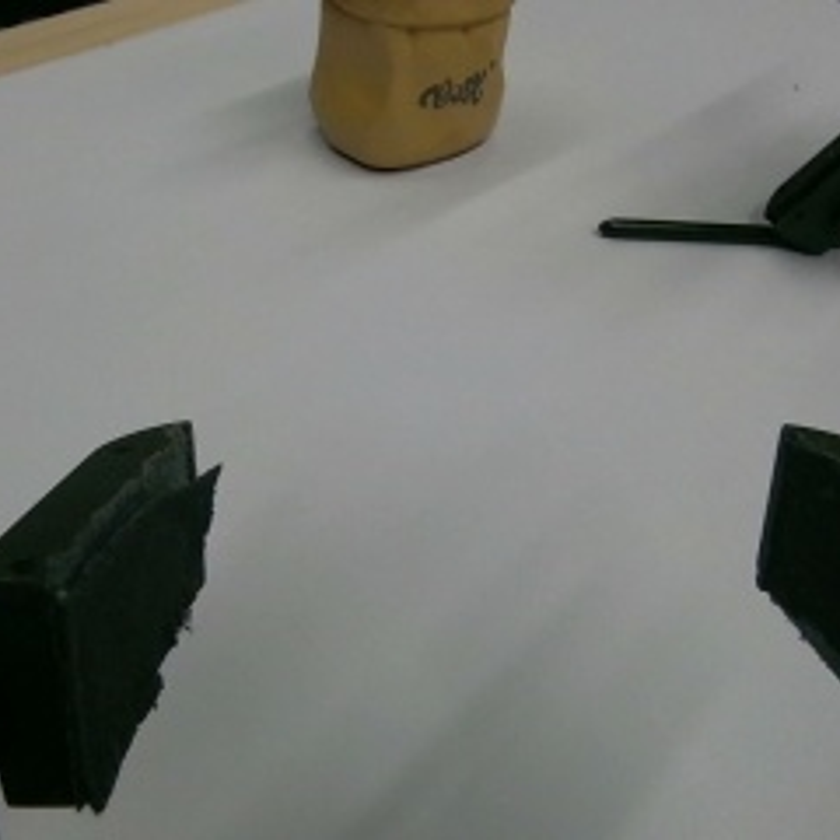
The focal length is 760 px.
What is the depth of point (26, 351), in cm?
24.5
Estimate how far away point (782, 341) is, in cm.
27.2
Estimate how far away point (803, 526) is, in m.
0.09
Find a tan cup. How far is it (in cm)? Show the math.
Pixel: (407, 64)
Opposite edges: (313, 84), (502, 84)
Size in pixels = 502 − 313 = 189 px
Real size ≈ 7.9 cm
Distance = focal length × real size / size in pixels = 760 × 7.9 / 189 = 31.8 cm
